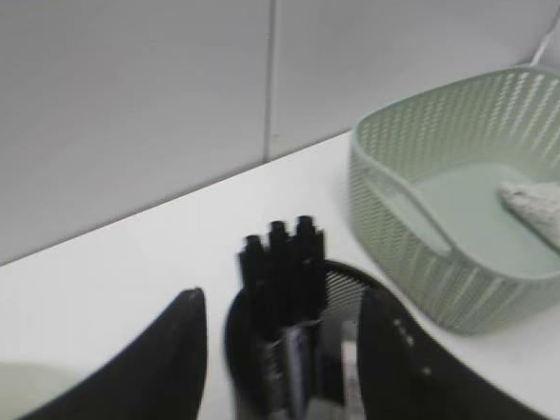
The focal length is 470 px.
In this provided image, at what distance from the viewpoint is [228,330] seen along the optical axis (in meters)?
0.198

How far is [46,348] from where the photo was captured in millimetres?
291

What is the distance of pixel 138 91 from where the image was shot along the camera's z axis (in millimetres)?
289

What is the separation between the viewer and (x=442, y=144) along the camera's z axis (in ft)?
1.305

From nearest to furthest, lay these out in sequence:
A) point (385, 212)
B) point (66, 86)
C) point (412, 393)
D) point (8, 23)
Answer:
1. point (412, 393)
2. point (8, 23)
3. point (66, 86)
4. point (385, 212)

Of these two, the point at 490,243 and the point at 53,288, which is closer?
the point at 53,288

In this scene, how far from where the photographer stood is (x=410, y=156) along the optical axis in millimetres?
386

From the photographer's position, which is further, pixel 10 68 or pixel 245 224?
pixel 245 224

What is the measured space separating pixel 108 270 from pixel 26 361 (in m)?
0.073

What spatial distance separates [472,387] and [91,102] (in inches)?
10.30

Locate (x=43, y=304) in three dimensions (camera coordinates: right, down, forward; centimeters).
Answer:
(-15.6, 6.2, 31.1)

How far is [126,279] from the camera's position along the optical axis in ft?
1.068

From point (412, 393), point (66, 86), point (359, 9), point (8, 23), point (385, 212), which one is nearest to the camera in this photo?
point (412, 393)

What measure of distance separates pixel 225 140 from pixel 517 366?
251 millimetres

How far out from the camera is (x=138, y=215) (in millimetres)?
364

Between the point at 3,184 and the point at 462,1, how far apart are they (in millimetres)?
395

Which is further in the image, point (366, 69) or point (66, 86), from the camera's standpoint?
point (366, 69)

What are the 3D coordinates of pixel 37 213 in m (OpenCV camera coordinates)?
(-0.162, 0.002, 0.313)

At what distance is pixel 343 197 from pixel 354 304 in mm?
171

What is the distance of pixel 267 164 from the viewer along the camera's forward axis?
0.410 m

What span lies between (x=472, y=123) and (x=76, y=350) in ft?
1.130

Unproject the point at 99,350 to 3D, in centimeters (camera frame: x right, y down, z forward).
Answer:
(-11.1, 8.7, 29.2)

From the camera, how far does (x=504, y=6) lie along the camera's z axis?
0.467 meters
